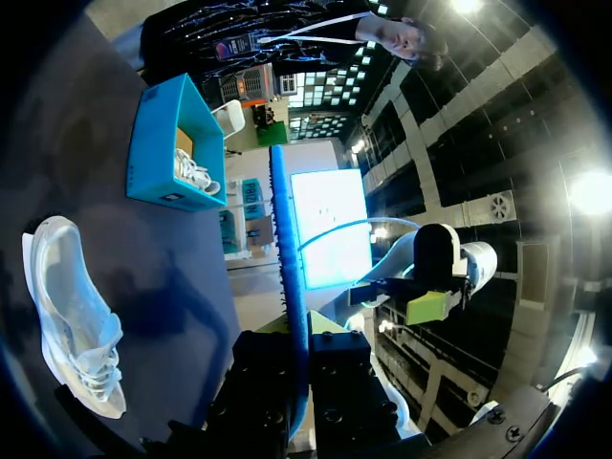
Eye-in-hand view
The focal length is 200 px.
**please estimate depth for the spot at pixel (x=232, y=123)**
Around 187cm.

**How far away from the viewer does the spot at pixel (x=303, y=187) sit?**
It's roughly 175cm from the lens.

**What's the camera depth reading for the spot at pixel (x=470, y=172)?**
Estimated at 303cm.

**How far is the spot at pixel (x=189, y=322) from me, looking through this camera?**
Looks like 50cm.

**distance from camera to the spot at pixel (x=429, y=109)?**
The camera is 358cm from the spot at pixel (x=429, y=109).

